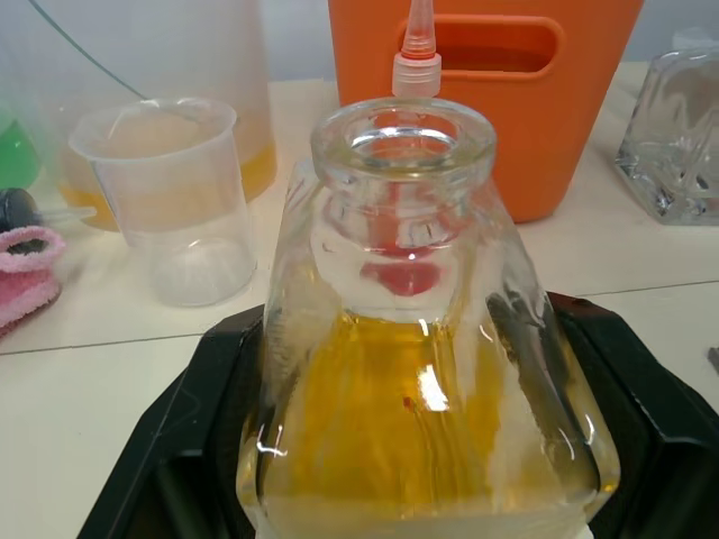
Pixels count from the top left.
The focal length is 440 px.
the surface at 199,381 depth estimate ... 6.4 centimetres
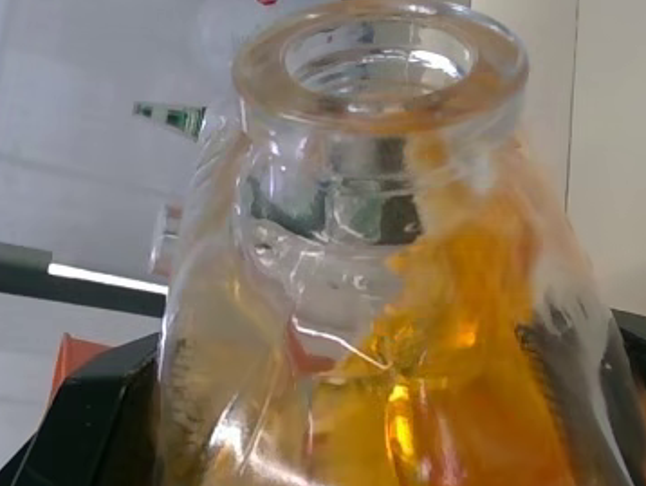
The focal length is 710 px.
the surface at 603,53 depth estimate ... 24.9 centimetres
